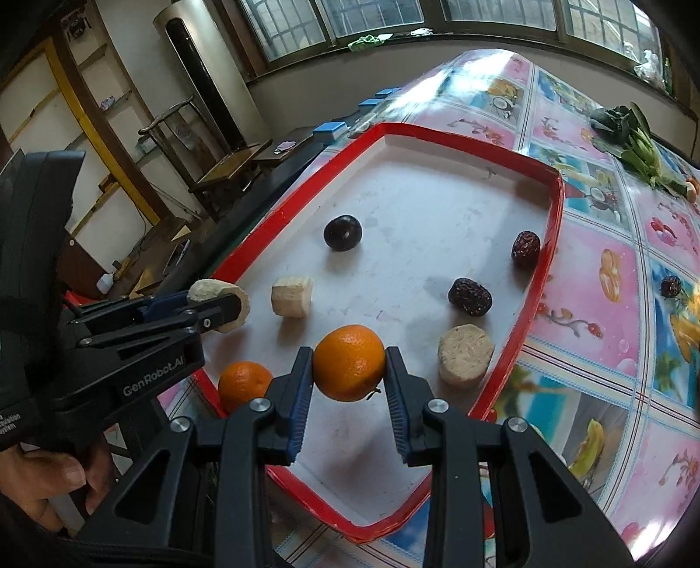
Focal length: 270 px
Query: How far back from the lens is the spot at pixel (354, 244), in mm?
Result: 200
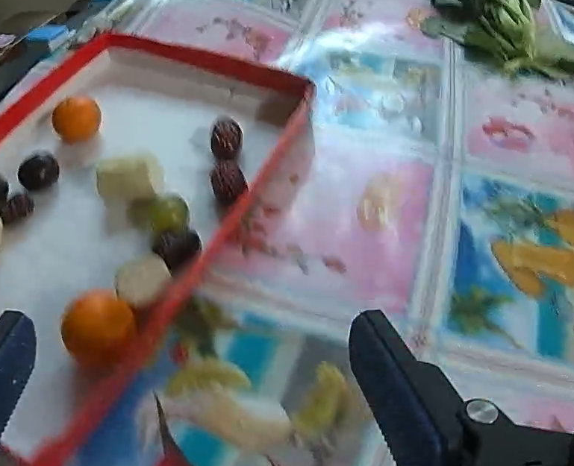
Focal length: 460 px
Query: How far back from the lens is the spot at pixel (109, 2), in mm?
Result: 437
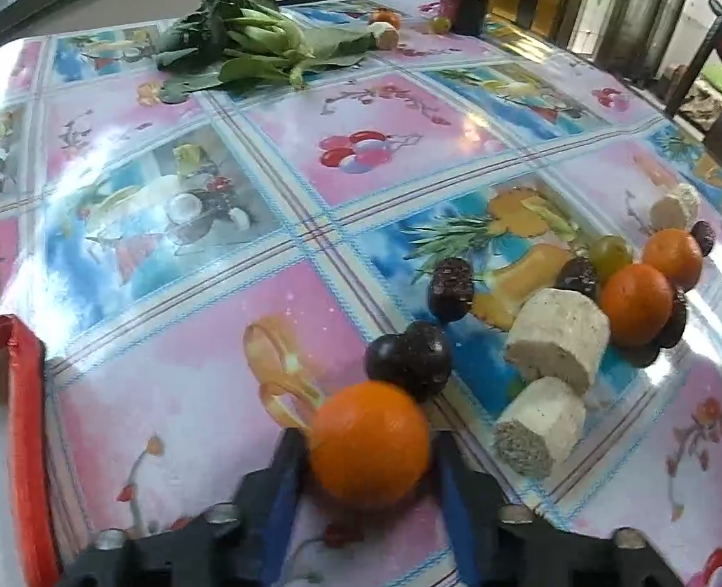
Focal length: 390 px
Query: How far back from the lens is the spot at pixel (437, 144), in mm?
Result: 224
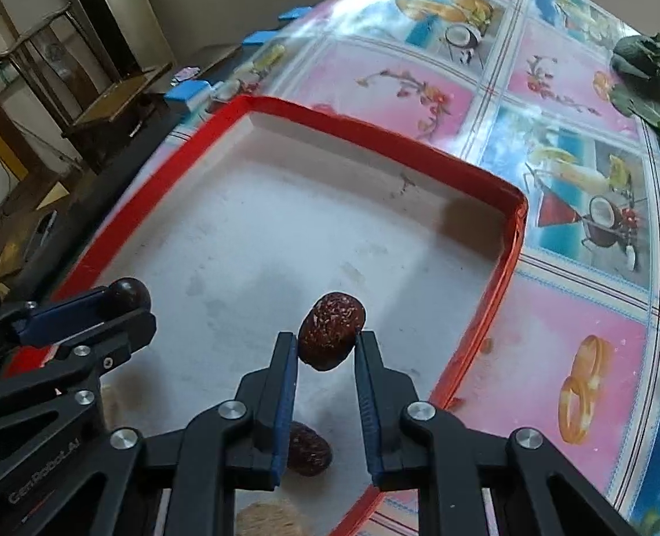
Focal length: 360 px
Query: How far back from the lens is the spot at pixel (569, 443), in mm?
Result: 118
